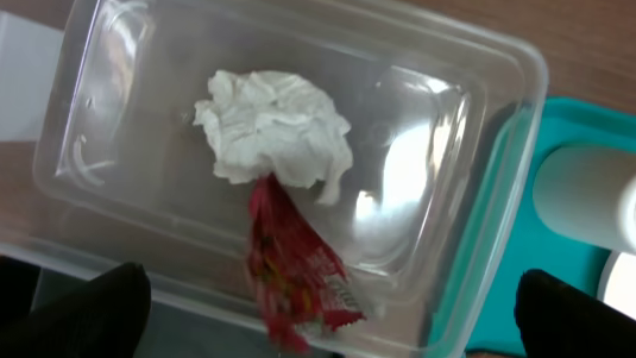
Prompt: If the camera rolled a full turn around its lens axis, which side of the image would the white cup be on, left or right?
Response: Right

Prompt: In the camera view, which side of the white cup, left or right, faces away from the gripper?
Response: Right

